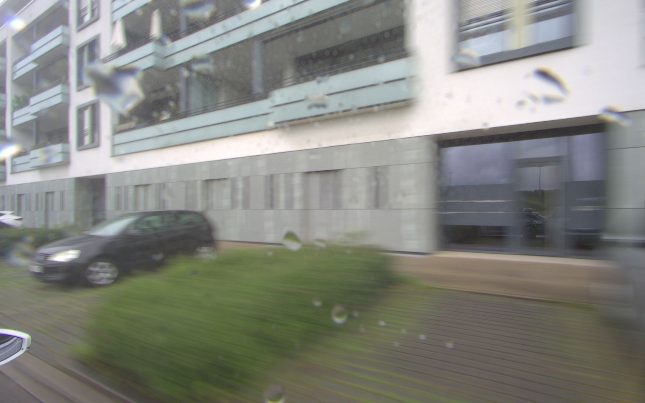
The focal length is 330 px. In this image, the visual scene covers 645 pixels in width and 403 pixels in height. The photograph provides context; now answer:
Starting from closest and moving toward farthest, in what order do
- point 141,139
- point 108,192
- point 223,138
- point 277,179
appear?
1. point 277,179
2. point 223,138
3. point 141,139
4. point 108,192

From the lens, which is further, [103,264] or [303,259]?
[103,264]

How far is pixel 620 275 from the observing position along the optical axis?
12.6 ft

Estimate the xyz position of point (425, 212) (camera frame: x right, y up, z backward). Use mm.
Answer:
(2877, -130, -9251)

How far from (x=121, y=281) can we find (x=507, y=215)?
9.86 meters

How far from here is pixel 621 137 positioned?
7.11m

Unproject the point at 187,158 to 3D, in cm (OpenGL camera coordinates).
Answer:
(-609, 215, -1481)

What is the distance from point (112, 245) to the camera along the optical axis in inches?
265

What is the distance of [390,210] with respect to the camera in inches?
385

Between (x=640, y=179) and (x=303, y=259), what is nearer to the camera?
(x=303, y=259)

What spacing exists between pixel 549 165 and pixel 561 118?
4.67 feet

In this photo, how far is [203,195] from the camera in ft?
46.7

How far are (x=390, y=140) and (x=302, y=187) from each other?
11.3 feet

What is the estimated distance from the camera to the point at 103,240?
660 centimetres

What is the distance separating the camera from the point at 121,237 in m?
6.88

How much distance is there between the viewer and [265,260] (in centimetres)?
493

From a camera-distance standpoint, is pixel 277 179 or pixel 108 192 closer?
pixel 277 179

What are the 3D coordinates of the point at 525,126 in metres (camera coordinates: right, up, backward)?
(4.99, 1.92, -8.10)

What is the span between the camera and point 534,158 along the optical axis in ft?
29.1

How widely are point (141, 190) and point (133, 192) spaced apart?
535mm

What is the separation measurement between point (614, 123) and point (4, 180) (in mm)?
37543

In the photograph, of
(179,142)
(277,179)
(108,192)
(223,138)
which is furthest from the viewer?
(108,192)

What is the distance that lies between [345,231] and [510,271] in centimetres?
477
